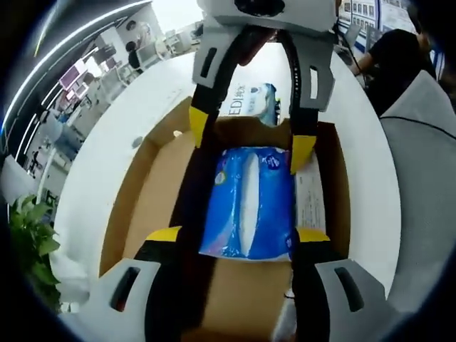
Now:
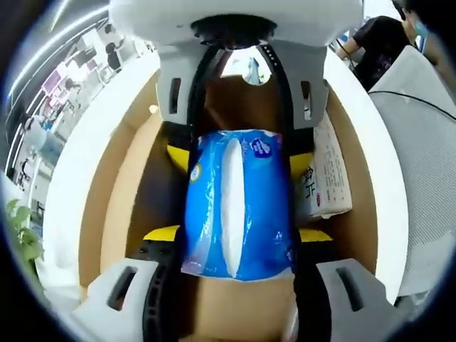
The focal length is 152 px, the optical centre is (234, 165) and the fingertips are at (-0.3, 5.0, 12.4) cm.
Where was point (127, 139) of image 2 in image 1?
[151, 156]
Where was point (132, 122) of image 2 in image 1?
[157, 141]
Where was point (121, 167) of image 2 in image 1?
[145, 182]
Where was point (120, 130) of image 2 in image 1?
[145, 147]
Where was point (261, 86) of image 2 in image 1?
[276, 127]
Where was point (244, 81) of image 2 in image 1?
[261, 123]
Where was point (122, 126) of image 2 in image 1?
[147, 143]
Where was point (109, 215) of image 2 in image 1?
[133, 220]
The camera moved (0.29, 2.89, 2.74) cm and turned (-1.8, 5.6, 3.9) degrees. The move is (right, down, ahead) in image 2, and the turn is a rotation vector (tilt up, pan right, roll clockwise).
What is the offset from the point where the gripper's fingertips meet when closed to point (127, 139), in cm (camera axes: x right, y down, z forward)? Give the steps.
Same point in image 1: (151, 156)
Lens distortion: too large to triangulate
Estimated depth ≈ 20.8 cm
Right of the camera ≈ -18.1 cm
Down from the camera ≈ -4.5 cm
From the fingertips = (right, down, depth) - fingertips = (-18.1, -4.5, 20.8) - (-0.3, 5.0, 12.4) = (-17.8, -9.5, 8.4) cm
Between the fingers? no
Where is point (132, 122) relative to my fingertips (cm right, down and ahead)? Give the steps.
Same point in image 1: (157, 141)
Lens distortion: too large to triangulate
Estimated depth ≈ 20.8 cm
Right of the camera ≈ -17.3 cm
Down from the camera ≈ -7.3 cm
From the fingertips = (right, down, depth) - fingertips = (-17.3, -7.3, 20.8) - (-0.3, 5.0, 12.4) = (-17.0, -12.3, 8.4) cm
Between the fingers? no
